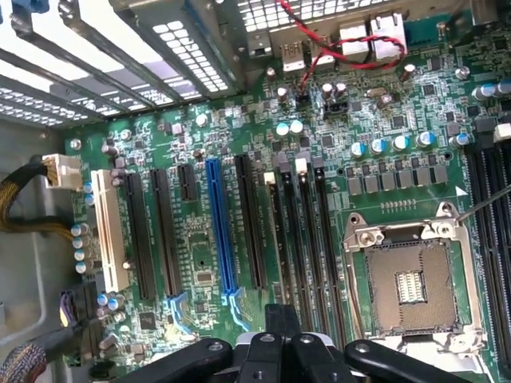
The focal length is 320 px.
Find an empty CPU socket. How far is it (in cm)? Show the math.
Pixel: (407, 279)
Opposite edges: (405, 243), (416, 333)
Span in the image = sqrt((416 - 405)^2 + (333 - 243)^2) = 91 px
Actual span: about 5.8 cm
Depth = focal length * actual span / span in the image = 320 * 5.8 / 91 = 20.4 cm
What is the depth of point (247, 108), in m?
0.22
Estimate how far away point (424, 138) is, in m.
0.19
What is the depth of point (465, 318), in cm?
19.4
